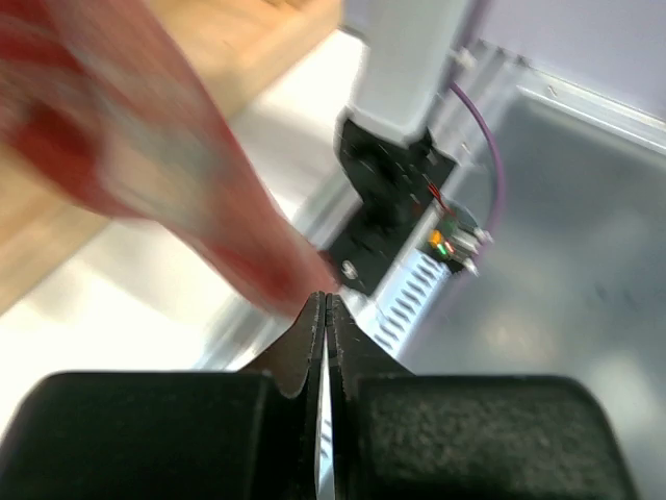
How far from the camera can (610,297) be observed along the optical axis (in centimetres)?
40.2

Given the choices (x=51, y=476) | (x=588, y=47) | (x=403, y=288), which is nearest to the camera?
(x=51, y=476)

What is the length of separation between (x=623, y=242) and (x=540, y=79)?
0.240 meters

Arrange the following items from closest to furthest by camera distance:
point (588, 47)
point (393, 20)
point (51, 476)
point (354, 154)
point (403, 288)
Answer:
point (51, 476) < point (393, 20) < point (354, 154) < point (403, 288) < point (588, 47)

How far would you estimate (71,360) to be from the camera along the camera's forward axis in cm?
37.7

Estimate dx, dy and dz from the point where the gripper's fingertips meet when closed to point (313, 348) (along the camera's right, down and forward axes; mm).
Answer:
(-3, 3, -54)

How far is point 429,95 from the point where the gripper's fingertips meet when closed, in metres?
0.167

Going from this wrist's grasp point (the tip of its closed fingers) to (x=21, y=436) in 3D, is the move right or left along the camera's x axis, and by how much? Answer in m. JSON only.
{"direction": "left", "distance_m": 0.023}

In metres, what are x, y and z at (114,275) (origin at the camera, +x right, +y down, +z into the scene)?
(-0.226, 0.022, 0.415)

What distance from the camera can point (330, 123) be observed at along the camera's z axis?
50.0 centimetres

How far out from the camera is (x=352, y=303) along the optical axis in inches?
15.31

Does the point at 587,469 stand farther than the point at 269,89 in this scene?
No

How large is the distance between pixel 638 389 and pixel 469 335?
0.507 ft

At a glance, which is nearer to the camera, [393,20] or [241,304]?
[393,20]

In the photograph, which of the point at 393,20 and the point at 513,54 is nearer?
the point at 393,20

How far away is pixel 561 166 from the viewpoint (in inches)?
18.67

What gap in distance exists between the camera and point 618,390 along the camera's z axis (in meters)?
0.363

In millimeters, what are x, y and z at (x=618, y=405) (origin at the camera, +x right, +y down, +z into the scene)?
(253, 135, 358)

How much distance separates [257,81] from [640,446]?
52.9cm

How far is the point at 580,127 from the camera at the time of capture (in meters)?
0.499

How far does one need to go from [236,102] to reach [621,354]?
1.580ft

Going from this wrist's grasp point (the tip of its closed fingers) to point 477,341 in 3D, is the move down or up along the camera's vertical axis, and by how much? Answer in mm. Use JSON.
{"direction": "down", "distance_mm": 64}

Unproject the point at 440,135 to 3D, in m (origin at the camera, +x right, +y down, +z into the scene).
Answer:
(0.127, -0.141, 0.486)

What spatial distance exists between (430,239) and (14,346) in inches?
16.37

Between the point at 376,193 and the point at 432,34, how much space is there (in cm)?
14.0

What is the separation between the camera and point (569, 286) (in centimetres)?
40.8

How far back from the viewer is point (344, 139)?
315 millimetres
